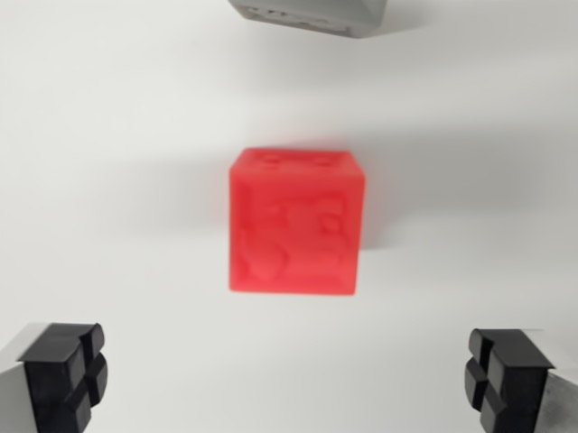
Find the depth of point <153, 181>. Use cm. Just the number. 23.6
Depth estimate for point <171, 132>, please. Use cm. Just the number. 22.8
In terms of distance from the camera, does point <185, 315> exceed point <229, 35>? yes
